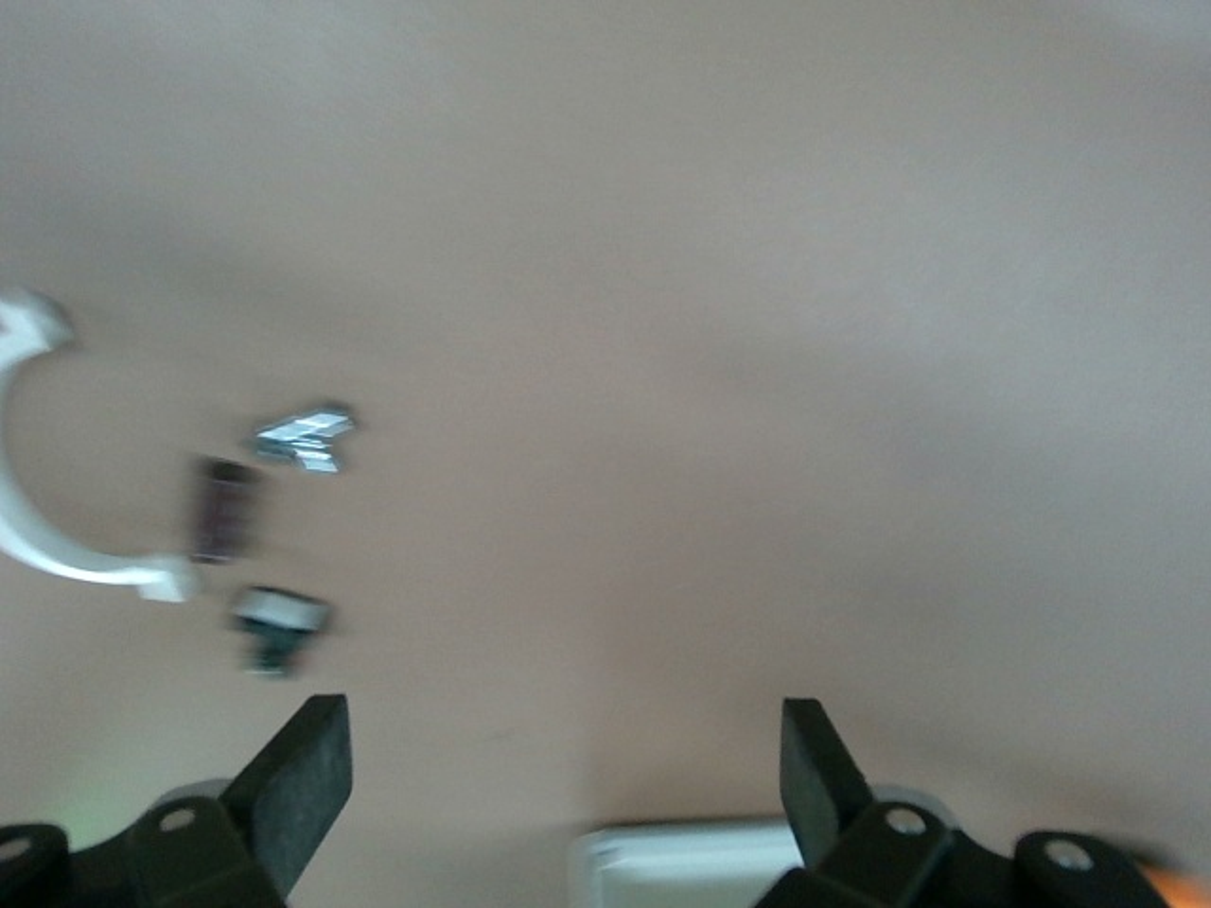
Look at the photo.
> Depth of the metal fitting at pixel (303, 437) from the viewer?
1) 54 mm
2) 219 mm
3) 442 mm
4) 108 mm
3
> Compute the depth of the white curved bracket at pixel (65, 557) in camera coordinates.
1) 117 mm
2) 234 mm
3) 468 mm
3
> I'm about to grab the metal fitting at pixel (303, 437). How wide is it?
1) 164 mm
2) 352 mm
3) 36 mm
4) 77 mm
3
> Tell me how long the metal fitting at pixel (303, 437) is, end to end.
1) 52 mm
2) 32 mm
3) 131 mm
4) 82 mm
1
